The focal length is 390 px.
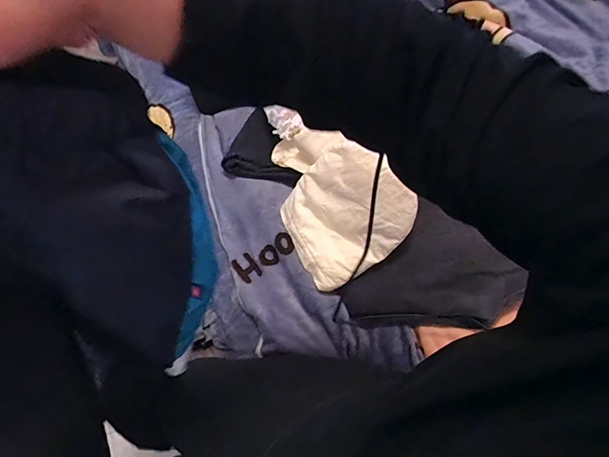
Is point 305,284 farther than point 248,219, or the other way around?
point 248,219

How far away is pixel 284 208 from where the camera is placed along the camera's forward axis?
731 millimetres

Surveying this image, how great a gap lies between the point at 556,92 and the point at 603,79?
2.881 ft

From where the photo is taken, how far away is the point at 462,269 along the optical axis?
628mm

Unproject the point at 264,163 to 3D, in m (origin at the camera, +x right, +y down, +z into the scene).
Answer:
(-0.079, -0.129, 0.777)

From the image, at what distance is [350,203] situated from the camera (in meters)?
0.635

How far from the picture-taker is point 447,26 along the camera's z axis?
10.44 inches

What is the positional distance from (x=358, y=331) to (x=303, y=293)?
11.2 centimetres

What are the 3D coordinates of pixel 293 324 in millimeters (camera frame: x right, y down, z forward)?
(-18, 163, 661)

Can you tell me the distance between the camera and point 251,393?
61.5 centimetres

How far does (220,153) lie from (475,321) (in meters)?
0.610

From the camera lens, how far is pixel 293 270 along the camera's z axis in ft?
2.262

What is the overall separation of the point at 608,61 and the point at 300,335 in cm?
89.6

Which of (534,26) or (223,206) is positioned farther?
(534,26)

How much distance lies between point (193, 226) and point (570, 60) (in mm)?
1011

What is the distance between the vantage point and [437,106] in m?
0.260

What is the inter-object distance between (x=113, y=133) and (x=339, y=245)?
461 mm

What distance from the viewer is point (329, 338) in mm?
653

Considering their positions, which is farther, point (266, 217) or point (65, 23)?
point (266, 217)

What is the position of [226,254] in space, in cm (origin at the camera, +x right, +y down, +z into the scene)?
(-15.3, 5.0, 76.3)

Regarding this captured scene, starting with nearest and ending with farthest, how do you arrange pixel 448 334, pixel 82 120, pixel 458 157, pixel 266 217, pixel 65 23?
1. pixel 65 23
2. pixel 82 120
3. pixel 458 157
4. pixel 448 334
5. pixel 266 217

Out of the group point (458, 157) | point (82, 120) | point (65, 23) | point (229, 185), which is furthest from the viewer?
point (229, 185)

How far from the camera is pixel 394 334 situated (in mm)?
650
